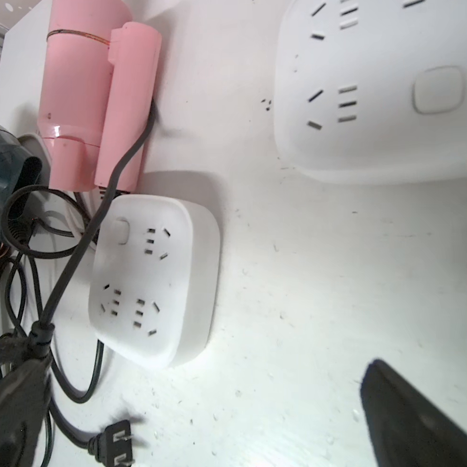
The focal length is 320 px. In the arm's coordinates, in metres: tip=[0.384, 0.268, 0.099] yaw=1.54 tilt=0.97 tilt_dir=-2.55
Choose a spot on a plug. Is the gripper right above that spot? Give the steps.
Plug: pixel (110, 446)
Going straight down, the gripper lands at: (320, 344)
Gap right in the image ≈ -0.146 m
Gap up in the image ≈ -0.073 m
Image right, in the arm's axes = (cos(yaw), sin(yaw)) = (cos(1.54), sin(1.54)) = (0.031, 1.000)
Image up, in the arm's axes = (-sin(yaw), cos(yaw)) = (-1.000, 0.031)
Move = gap right × image right + gap up × image up = -0.146 × (0.031, 1.000) + (-0.073) × (-1.000, 0.031) = (0.068, -0.148) m
Goal = tip + move = (0.384, 0.268) + (0.068, -0.148) = (0.452, 0.120) m
Length of the move = √(0.068² + (-0.148)²) = 0.163 m
Lined up (within 0.02 m)? 0.163 ≥ 0.02, so no
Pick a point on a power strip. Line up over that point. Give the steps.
Power strip: pixel (157, 248)
Going straight down, the gripper lands at: (320, 344)
Gap right in the image ≈ -0.086 m
Gap up in the image ≈ 0.047 m
Image right, in the arm's axes = (cos(yaw), sin(yaw)) = (cos(1.54), sin(1.54)) = (0.031, 1.000)
Image up, in the arm's axes = (-sin(yaw), cos(yaw)) = (-1.000, 0.031)
Move = gap right × image right + gap up × image up = -0.086 × (0.031, 1.000) + 0.047 × (-1.000, 0.031) = (-0.050, -0.085) m
Goal = tip + move = (0.384, 0.268) + (-0.050, -0.085) = (0.334, 0.183) m
Length of the move = √((-0.050)² + (-0.085)²) = 0.099 m
Lined up before the move (within 0.02 m)? 0.099 ≥ 0.02, so no
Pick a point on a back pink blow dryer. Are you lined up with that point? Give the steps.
Back pink blow dryer: pixel (100, 50)
Going straight down, the gripper lands at: (320, 344)
Gap right in the image ≈ -0.145 m
Gap up in the image ≈ 0.202 m
Image right, in the arm's axes = (cos(yaw), sin(yaw)) = (cos(1.54), sin(1.54)) = (0.031, 1.000)
Image up, in the arm's axes = (-sin(yaw), cos(yaw)) = (-1.000, 0.031)
Move = gap right × image right + gap up × image up = -0.145 × (0.031, 1.000) + 0.202 × (-1.000, 0.031) = (-0.206, -0.139) m
Goal = tip + move = (0.384, 0.268) + (-0.206, -0.139) = (0.178, 0.129) m
Length of the move = √((-0.206)² + (-0.139)²) = 0.249 m
Lined up (within 0.02 m)? 0.249 ≥ 0.02, so no
